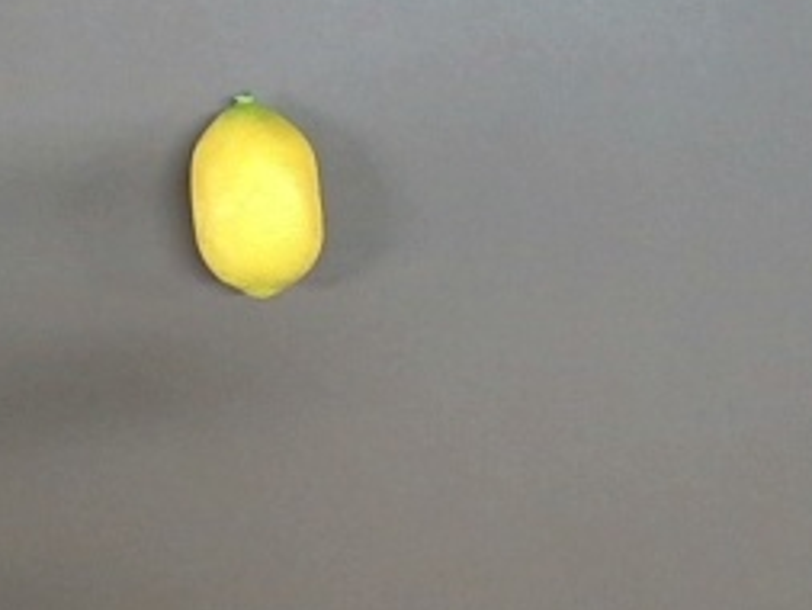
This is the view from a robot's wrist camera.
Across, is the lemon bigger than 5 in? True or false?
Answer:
false
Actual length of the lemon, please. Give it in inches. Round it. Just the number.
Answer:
4
